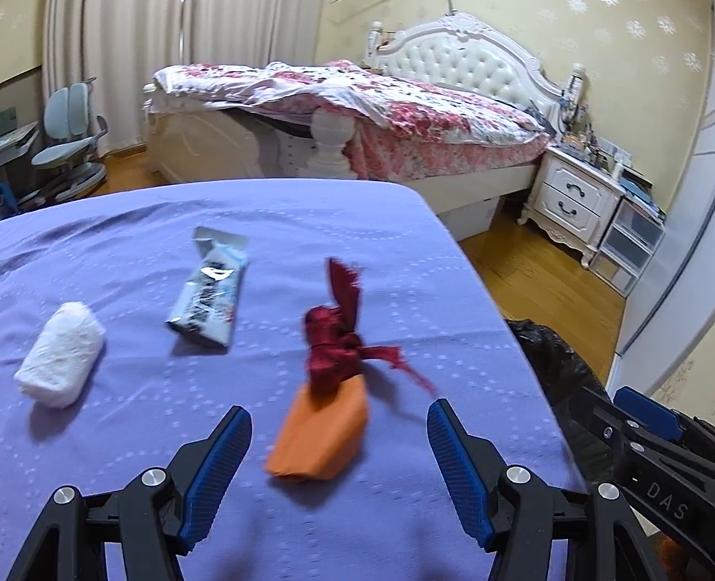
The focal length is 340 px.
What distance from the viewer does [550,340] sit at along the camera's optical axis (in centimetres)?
41.5

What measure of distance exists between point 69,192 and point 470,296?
2.298 m

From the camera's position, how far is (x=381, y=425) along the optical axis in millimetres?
156

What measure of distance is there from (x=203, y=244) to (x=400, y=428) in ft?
0.579

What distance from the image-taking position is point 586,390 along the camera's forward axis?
0.140 m

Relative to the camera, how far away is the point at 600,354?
1.130m

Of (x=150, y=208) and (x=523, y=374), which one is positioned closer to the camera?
(x=523, y=374)

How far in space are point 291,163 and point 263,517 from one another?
868mm

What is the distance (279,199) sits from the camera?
331 mm

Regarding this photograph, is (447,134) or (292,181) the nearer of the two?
(292,181)

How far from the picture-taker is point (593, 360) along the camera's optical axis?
43.11 inches

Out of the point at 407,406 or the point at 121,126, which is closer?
the point at 407,406

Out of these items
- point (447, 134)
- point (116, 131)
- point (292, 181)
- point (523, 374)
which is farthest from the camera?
point (116, 131)

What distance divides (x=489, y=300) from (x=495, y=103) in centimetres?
184.8

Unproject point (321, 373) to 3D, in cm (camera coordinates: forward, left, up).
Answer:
(15.0, 1.6, -3.8)

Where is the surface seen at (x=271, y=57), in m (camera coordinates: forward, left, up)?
(2.473, 0.732, 2.166)

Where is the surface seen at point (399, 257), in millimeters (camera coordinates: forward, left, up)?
(271, -34, 27)

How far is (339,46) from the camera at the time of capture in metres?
2.768

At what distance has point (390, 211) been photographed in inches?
13.19

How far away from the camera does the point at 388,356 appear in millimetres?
170

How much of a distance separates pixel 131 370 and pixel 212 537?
106mm

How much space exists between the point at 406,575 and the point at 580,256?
2.215m

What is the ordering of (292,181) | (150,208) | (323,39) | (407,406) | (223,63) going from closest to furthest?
(407,406) → (150,208) → (292,181) → (223,63) → (323,39)
